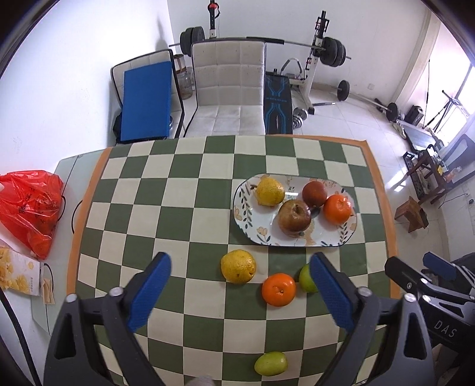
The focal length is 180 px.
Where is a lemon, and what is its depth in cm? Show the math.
Position in the image: (238, 264)
Edges: (221, 266), (256, 266)
Size in the image = 256 - 221 = 35 px
Physical size ≈ 5.8 cm
Depth = focal length · physical size / size in the image = 180 · 5.8 / 35 = 29.8 cm
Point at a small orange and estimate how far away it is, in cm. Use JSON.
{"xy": [279, 288], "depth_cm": 26.9}
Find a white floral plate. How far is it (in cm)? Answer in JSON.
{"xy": [253, 217], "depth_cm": 36.2}
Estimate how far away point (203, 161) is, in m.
0.43
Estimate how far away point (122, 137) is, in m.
0.80
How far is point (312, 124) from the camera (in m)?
1.50
